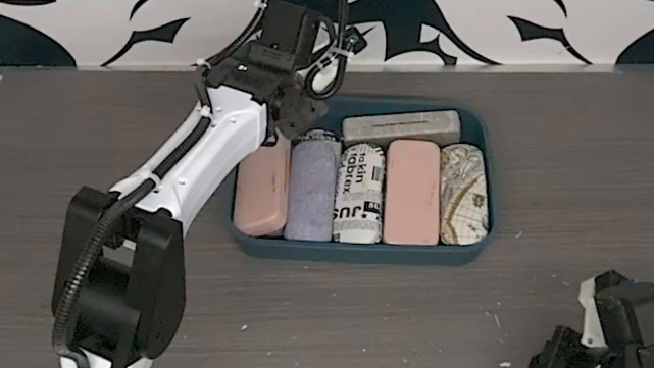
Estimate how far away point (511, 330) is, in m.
0.981
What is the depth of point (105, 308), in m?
0.608
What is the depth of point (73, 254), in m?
0.607
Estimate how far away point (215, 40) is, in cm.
123.7
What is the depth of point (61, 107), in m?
1.234
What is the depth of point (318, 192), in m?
1.006
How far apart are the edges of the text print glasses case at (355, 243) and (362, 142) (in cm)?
14.5
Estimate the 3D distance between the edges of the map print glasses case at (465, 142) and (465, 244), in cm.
14.7
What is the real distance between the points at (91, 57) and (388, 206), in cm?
57.6
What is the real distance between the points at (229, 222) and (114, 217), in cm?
35.8
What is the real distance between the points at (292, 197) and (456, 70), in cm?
43.0
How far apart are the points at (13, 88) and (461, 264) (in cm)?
74.9
